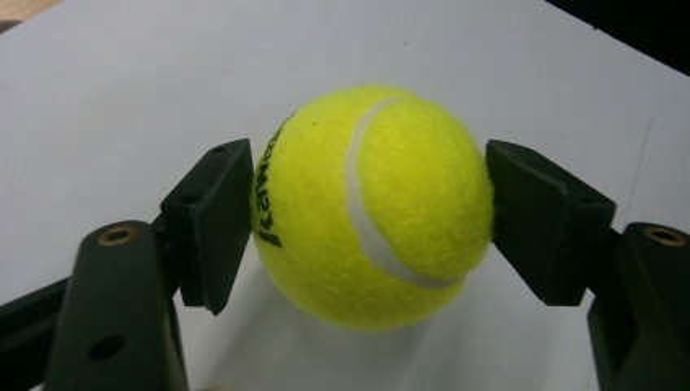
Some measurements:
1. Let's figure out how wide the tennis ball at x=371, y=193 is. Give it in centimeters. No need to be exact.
7 centimeters, roughly.
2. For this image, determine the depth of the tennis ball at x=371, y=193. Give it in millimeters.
About 81 millimeters from the camera.
